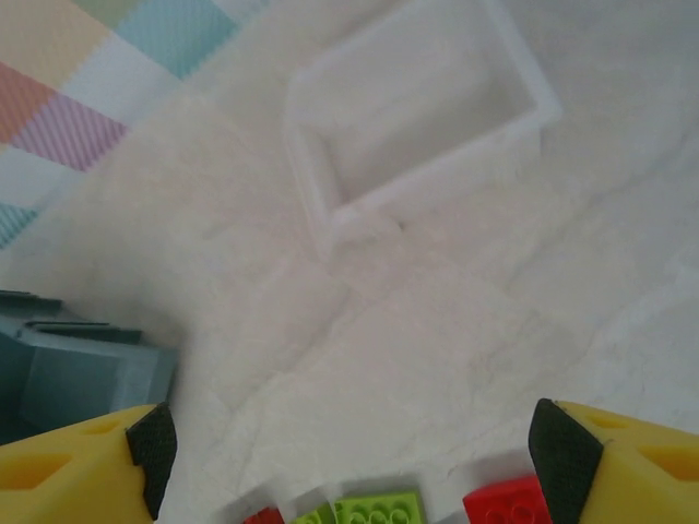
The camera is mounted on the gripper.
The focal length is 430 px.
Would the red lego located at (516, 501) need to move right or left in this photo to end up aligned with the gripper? Left.
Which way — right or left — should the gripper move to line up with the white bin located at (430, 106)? Right.
